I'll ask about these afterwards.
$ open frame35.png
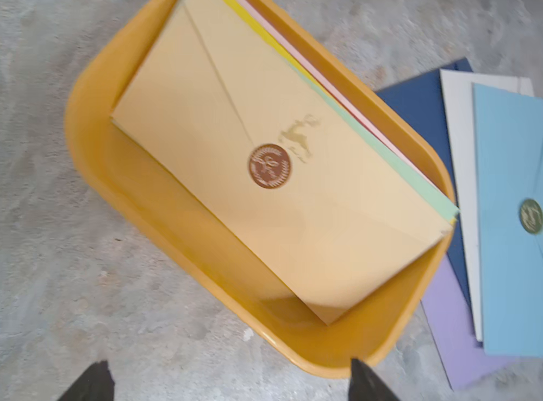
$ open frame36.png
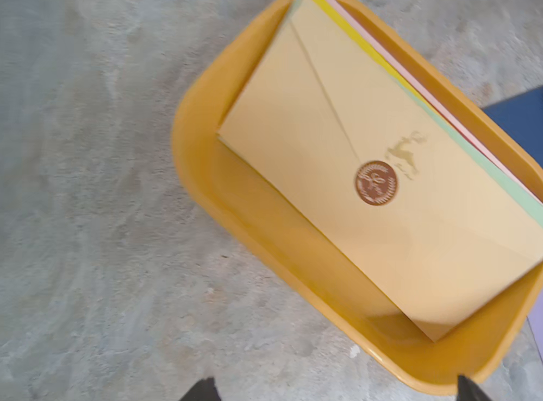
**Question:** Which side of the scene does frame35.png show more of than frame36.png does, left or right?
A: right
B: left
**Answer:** A

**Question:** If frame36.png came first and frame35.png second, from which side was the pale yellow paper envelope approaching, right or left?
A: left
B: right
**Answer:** B

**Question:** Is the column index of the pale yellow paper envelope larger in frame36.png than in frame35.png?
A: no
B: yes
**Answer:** B

